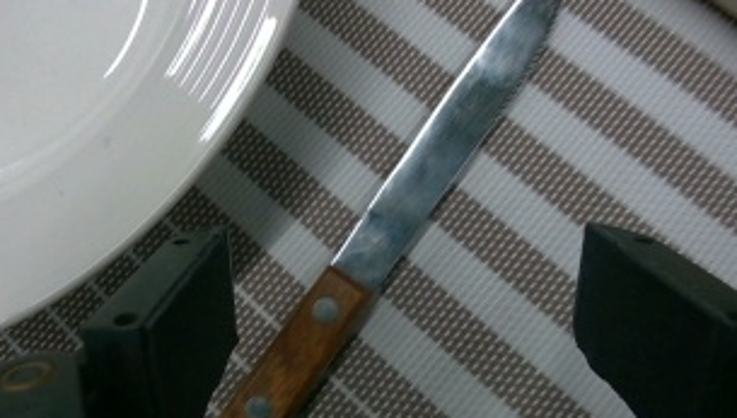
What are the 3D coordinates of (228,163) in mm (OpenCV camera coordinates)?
(-39, -13, 145)

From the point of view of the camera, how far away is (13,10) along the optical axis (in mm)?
160

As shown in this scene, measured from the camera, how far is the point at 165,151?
4.78 inches

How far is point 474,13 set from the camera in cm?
14.5

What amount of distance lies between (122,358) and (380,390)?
0.081 metres

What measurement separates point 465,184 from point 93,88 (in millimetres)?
110

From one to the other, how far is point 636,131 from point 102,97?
147mm

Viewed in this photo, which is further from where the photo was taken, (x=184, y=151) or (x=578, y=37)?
(x=578, y=37)

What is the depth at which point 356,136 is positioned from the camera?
0.467ft

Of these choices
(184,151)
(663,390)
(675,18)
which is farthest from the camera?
(675,18)

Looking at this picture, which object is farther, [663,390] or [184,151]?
[184,151]

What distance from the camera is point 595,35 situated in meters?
0.141

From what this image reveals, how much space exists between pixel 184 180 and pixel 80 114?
62 millimetres

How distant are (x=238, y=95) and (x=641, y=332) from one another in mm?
93

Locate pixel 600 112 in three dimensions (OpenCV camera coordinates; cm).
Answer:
(6.1, -2.5, 13.8)

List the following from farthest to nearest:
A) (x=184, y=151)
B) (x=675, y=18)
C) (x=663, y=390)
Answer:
(x=675, y=18) > (x=184, y=151) > (x=663, y=390)

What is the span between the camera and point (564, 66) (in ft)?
0.462

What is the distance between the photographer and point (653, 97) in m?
0.138

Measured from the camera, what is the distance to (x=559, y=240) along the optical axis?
0.440 ft

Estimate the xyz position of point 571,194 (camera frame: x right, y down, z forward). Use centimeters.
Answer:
(5.2, -0.4, 13.6)

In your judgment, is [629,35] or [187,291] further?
[629,35]

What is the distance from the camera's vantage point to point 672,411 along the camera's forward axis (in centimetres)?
7.2

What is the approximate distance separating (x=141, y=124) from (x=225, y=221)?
33 mm
